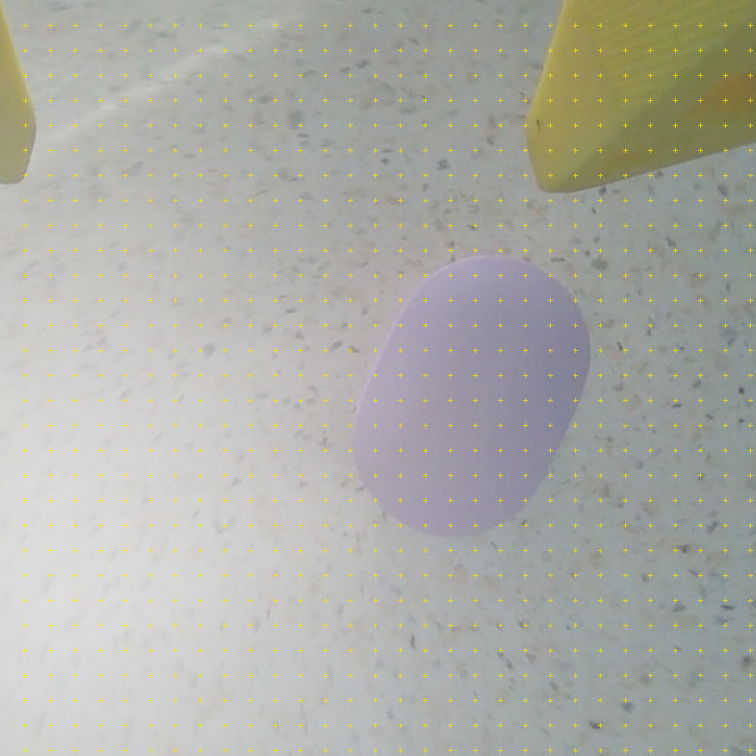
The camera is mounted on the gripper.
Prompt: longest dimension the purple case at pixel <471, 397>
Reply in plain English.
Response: Looks like 2 inches.

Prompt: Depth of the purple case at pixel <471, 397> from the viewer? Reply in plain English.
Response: Around 5 inches.

